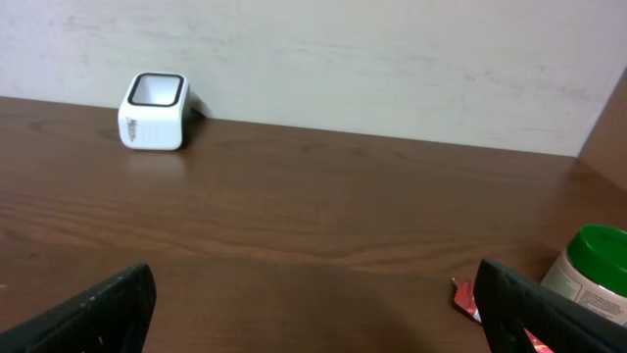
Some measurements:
Pixel (617, 212) lies at roughly 18.3 inches from the camera.
The range from the camera to pixel (187, 41) is 20.8 inches.
The depth of pixel (304, 62) is 21.3 inches.
Between pixel (168, 87) and pixel (239, 240), the one closer to the camera is pixel (239, 240).
Pixel (448, 133) is farther from the camera than pixel (589, 281) by 13.6 inches.
